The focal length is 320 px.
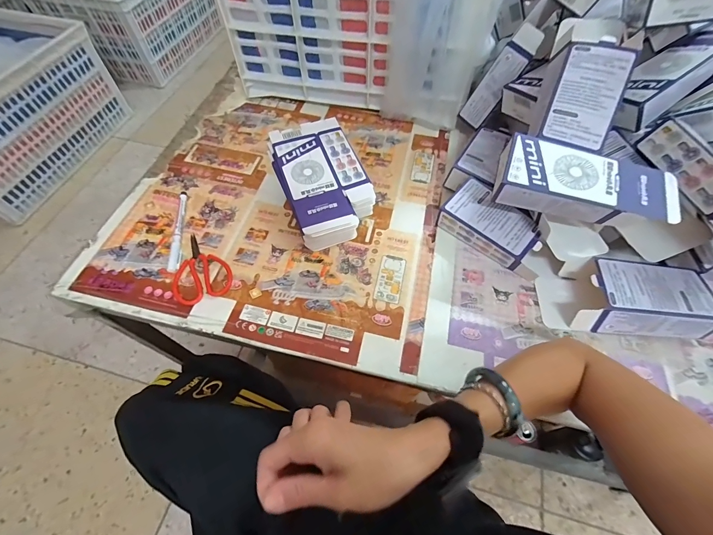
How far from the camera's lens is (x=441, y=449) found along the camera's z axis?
0.25 m

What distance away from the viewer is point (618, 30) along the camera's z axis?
1.411 feet

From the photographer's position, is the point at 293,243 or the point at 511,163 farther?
the point at 293,243

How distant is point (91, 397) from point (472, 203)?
124.8cm

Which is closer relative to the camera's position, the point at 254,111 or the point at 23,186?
the point at 254,111

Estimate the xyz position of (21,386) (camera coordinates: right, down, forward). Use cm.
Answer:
(-105.4, 37.4, 101.7)

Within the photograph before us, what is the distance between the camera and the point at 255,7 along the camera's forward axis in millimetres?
525

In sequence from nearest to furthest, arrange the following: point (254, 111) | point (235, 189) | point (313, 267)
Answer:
point (313, 267), point (235, 189), point (254, 111)

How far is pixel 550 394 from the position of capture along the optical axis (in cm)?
31.3

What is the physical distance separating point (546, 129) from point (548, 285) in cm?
20.8

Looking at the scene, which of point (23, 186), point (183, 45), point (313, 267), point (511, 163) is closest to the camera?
point (511, 163)

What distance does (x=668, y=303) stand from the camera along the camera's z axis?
395 millimetres

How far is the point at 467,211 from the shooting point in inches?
18.27

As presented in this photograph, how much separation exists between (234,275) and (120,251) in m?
0.17

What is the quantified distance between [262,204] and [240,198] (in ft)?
0.13

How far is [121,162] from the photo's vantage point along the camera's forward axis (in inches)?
63.04

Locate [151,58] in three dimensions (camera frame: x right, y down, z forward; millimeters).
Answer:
(-1130, -1151, 1782)

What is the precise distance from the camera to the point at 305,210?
1.558 feet

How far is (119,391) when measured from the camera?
1032mm

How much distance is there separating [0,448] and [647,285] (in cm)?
156.5

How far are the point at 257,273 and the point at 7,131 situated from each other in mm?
1531

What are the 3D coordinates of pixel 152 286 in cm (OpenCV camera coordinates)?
(-27.6, 2.6, 43.7)
